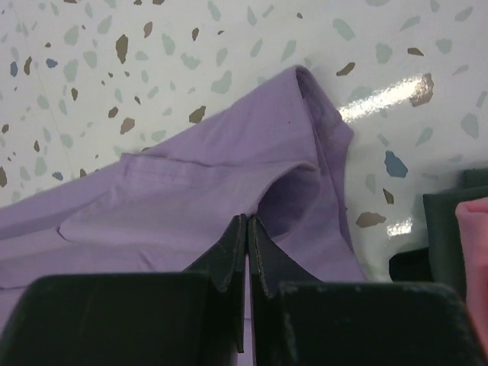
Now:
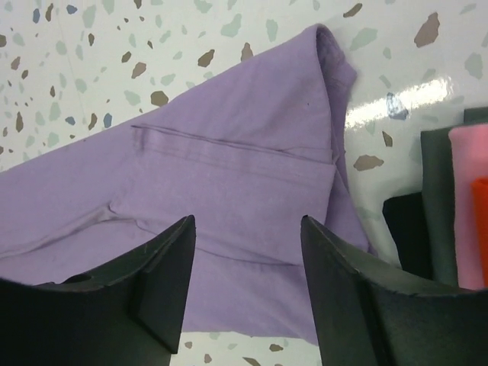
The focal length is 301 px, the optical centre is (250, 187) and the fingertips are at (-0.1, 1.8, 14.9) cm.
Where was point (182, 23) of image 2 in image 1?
[170, 79]
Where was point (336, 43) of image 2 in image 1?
[326, 96]
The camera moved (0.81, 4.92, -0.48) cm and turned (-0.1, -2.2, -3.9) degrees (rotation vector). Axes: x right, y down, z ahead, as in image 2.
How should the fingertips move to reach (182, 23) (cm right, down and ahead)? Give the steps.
In image 1: (170, 79)
Lens distortion: small
Corrected for the turn = (170, 79) rotated by (0.1, 2.2, 3.9) degrees = (190, 75)
Shift in y = 75 - 23 = 52 px
Pixels from centre = 75 - 187 = -112 px
Depth = (focal length × move down - pixels from centre × move ahead) / shift = (301 × 4.92 - (-112) × (-0.48)) / 52 = (1480.92 - 53.76) / 52 = 1427.16 / 52 = 27.4 cm
Right of the camera ≈ -6.2 cm
Down from the camera ≈ -15.1 cm
From the fingertips = (right, down, depth) - fingertips = (-6.2, -15.1, 27.4) - (-0.1, 1.8, 14.9) = (-6.1, -16.9, 12.5) cm
Between the fingers? no
